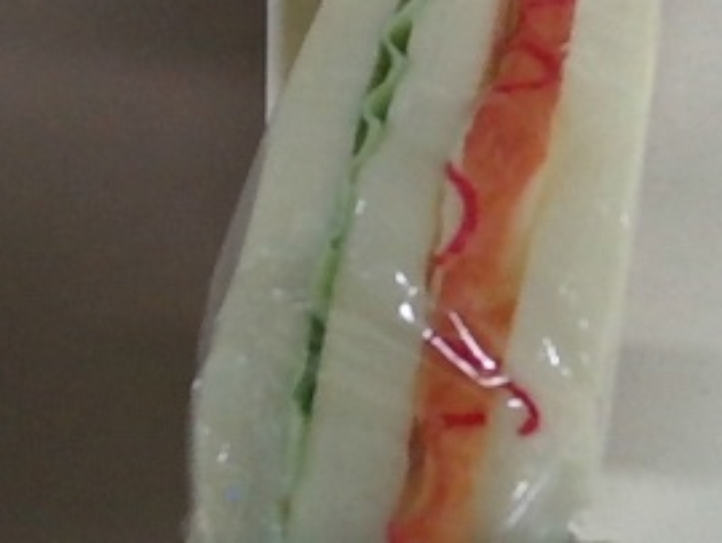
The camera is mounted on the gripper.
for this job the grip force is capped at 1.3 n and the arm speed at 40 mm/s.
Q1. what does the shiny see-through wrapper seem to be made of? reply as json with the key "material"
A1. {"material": "plastic"}

Q2. What's the as-the-crow-flies distance from the point at column 717, row 258 to the sandwich near column 437, row 319?
A2. ~3.4 in.

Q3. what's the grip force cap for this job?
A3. the grip force is capped at 1.3 n.

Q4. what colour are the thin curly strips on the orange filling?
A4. the thin curly strips are red.

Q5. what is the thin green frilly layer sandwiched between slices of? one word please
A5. bread

